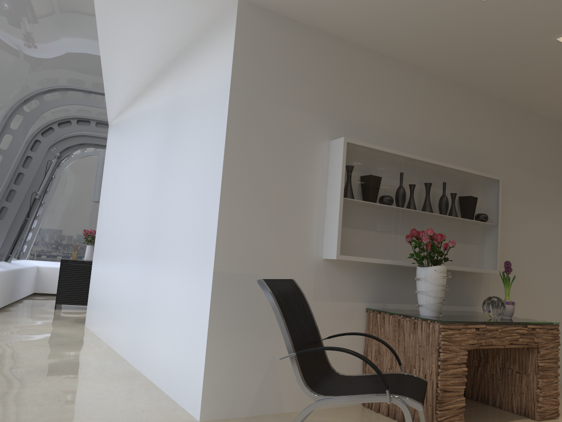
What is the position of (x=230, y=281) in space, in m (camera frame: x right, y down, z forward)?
(-0.35, 0.48, 3.31)

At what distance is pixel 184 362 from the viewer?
349 cm

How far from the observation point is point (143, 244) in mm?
4772

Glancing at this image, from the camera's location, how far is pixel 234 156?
338cm

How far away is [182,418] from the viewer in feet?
10.4

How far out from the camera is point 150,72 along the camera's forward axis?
16.5 feet

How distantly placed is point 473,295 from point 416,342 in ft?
4.84

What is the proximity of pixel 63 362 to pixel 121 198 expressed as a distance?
208 centimetres

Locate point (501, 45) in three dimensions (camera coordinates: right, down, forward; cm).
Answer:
(175, -131, 387)

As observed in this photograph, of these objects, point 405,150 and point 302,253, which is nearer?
point 302,253

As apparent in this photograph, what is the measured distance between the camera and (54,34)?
508 cm

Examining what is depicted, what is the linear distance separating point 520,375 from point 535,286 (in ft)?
5.00

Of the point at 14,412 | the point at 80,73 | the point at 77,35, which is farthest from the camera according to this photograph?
the point at 80,73

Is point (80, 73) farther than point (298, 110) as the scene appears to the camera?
Yes

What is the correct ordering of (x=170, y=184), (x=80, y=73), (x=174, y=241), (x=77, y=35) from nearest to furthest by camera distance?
(x=174, y=241) < (x=170, y=184) < (x=77, y=35) < (x=80, y=73)

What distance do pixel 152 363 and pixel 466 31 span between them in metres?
3.64

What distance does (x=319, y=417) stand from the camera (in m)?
3.43

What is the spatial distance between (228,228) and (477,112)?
293 cm

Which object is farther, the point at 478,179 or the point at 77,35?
the point at 77,35

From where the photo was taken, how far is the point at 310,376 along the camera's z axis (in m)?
2.69

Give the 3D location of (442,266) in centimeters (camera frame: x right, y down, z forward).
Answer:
(118, 41, 356)

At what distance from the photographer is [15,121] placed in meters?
6.81

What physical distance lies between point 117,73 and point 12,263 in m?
5.58
